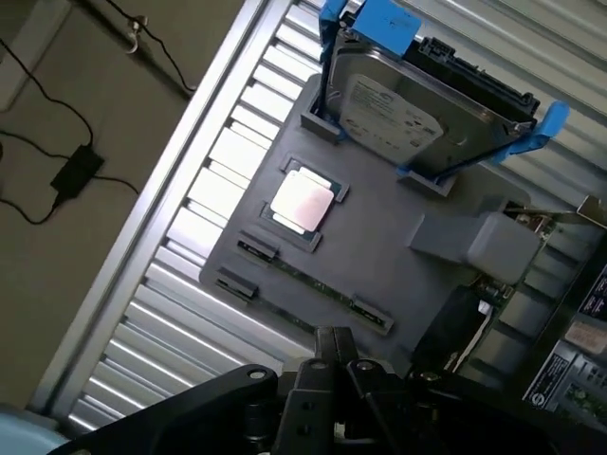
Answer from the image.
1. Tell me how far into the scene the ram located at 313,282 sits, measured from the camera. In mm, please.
317 mm.
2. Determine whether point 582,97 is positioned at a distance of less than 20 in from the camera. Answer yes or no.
Yes.
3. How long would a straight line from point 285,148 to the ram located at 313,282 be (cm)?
11.6 cm.
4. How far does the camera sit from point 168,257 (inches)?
13.1 in.
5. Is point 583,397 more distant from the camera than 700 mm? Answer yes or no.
No.
